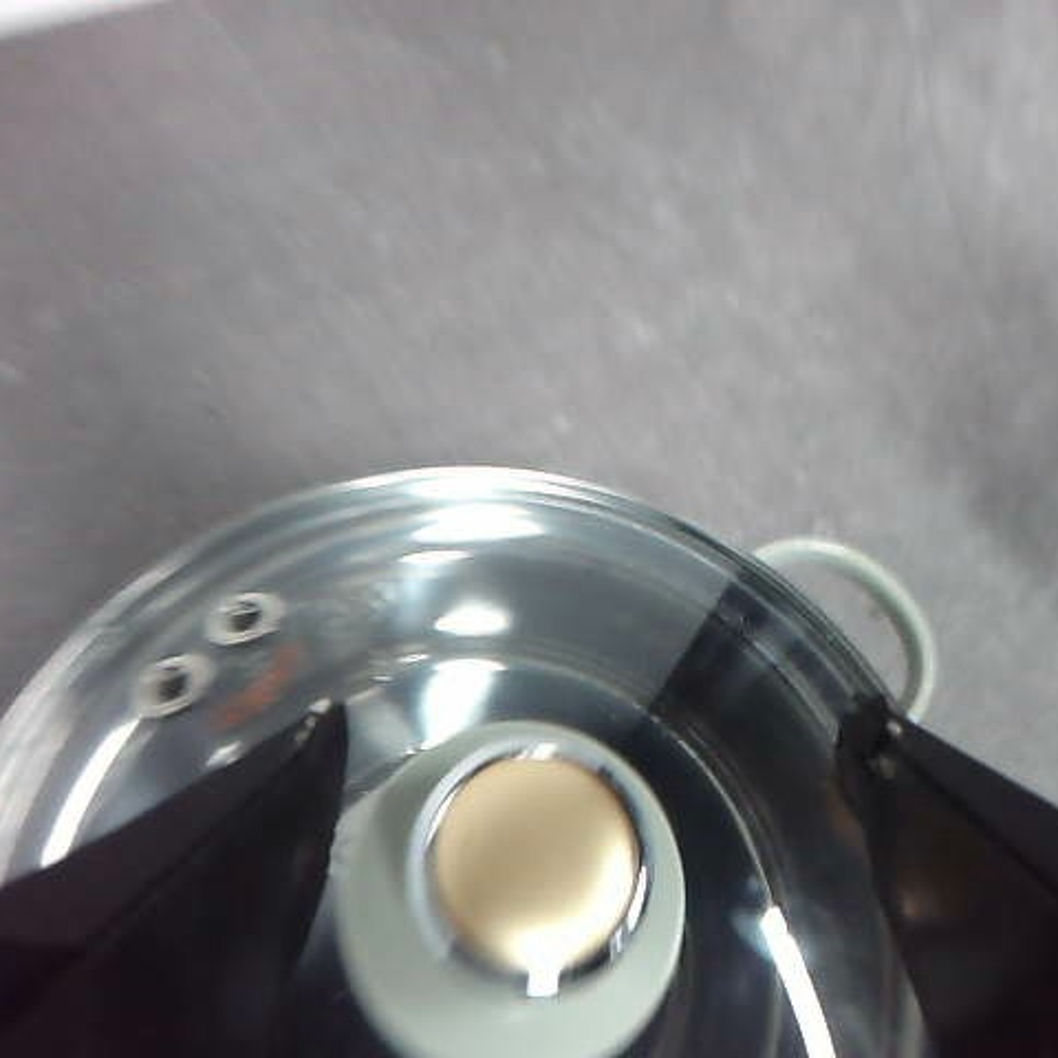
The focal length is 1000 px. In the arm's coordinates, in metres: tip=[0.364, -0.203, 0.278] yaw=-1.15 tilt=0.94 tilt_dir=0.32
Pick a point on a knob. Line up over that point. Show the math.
Knob: pixel (532, 871)
Spot straight below the gripper: (552, 862)
Gap right in the image ~ -0.003 m
Gap up in the image ~ -0.002 m
Image right, in the arm's axes = (cos(yaw), sin(yaw)) = (cos(-1.15), sin(-1.15)) = (0.408, -0.913)
Image up, in the arm's axes = (-sin(yaw), cos(yaw)) = (0.913, 0.408)
Move = gap right * image right + gap up * image up = -0.003 * (0.408, -0.913) + (-0.002) * (0.913, 0.408) = (-0.003, 0.002) m
Target = tip + move = (0.364, -0.203) + (-0.003, 0.002) = (0.361, -0.201) m
Length of the move = sqrt((-0.003)**2 + 0.002**2) = 0.004 m
Lined up to begin with (within 0.02 m)? 0.004 < 0.02, so yes
